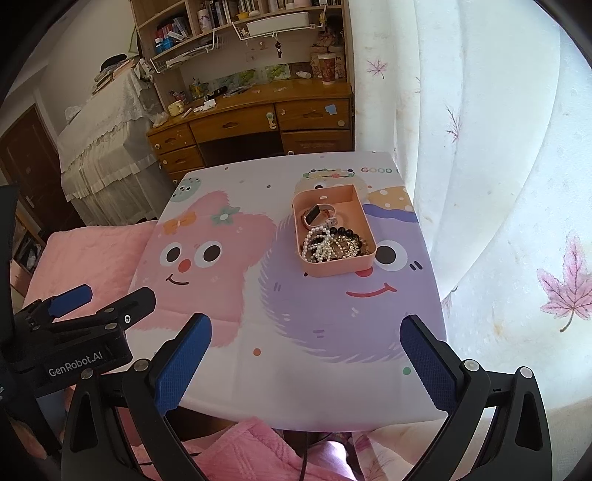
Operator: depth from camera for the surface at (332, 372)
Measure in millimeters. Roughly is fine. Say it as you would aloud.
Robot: Three hundred six millimetres.
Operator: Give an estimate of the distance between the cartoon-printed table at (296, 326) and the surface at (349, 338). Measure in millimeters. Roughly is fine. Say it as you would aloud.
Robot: Eighty-eight millimetres.
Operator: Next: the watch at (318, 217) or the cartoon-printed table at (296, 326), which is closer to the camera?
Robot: The cartoon-printed table.
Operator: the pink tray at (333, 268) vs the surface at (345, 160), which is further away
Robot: The surface at (345, 160).
